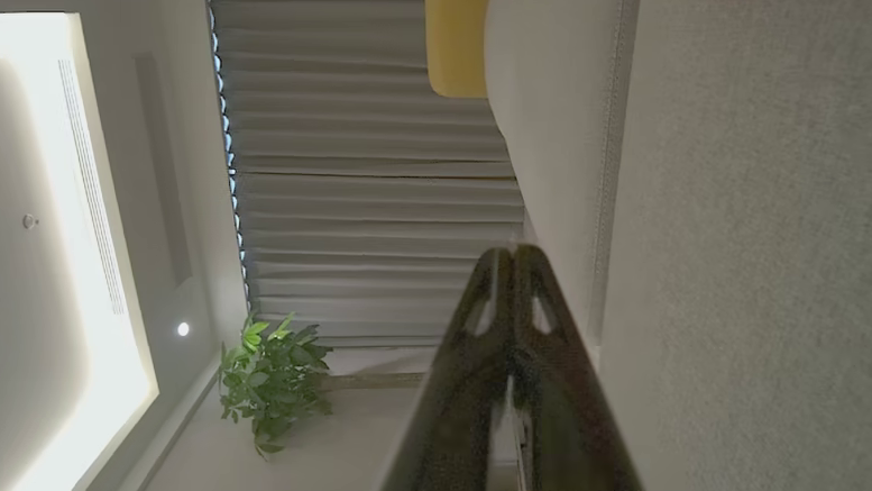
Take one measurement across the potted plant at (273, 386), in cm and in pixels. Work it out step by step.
True span ≈ 79.5 cm
Edge pixels: (272, 453), (275, 323)
Span in pixels = √((275 − 272)² + (453 − 323)²) = 130 px
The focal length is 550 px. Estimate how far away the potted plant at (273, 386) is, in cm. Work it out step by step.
Depth = focal length × true span / span in pixels = 550 × 79.5 / 130 = 336.3 cm
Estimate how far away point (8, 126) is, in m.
2.403
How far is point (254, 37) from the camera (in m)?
3.459
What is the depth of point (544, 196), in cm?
80.7
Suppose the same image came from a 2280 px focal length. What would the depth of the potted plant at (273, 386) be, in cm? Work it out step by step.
Depth = focal length × true span / span in pixels = 2280 × 79.5 / 130 = 1394.3 cm
